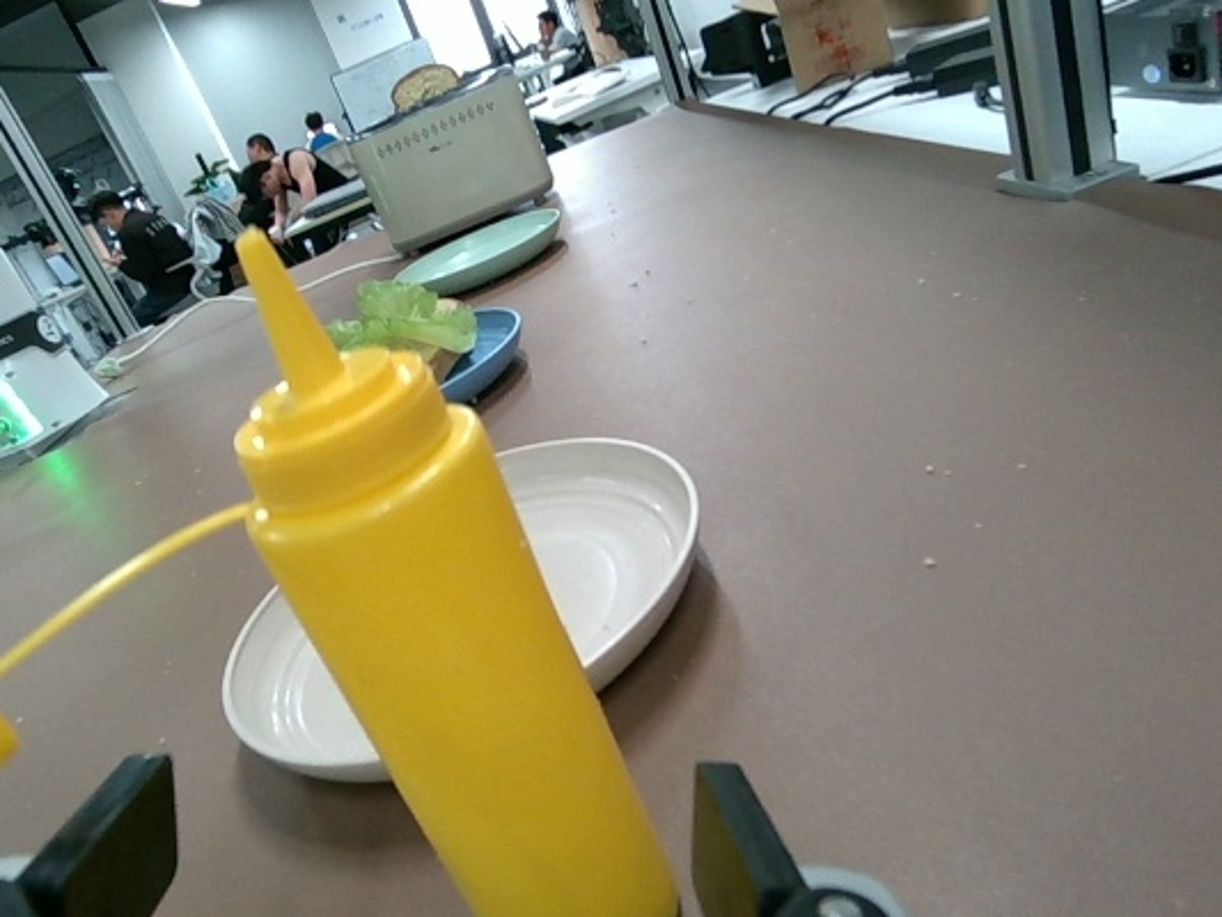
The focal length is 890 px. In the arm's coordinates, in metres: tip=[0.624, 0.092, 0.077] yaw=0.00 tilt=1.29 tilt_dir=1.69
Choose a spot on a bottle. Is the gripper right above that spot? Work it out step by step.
Bottle: at (450, 661)
Where the gripper would land: (442, 780)
Offset right in the image ≈ 0.011 m
Offset up in the image ≈ 0.005 m
Image right, in the arm's axes = (cos(yaw), sin(yaw)) = (cos(0.00), sin(0.00)) = (1.000, 0.000)
Image up, in the arm's axes = (-sin(yaw), cos(yaw)) = (0.000, 1.000)
Move = offset right × image right + offset up × image up = 0.011 × (1.000, 0.000) + 0.005 × (0.000, 1.000) = (0.011, 0.005) m
Target = tip + move = (0.624, 0.092) + (0.011, 0.005) = (0.635, 0.097) m
Length of the move = √(0.011² + 0.005²) = 0.012 m
Lined up (within 0.02 m)? 0.012 < 0.02, so yes
